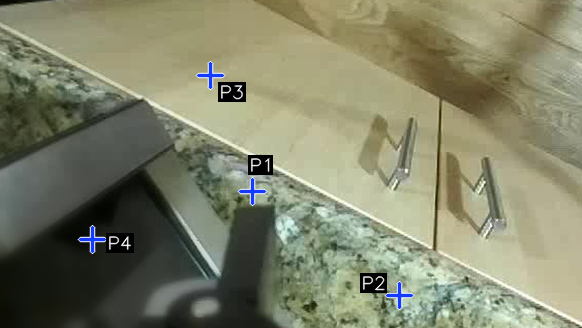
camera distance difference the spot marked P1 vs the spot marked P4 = 11.9 cm.
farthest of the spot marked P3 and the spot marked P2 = The spot marked P3.
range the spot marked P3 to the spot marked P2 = 34.9 cm.
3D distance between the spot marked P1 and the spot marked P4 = 13.8 cm.
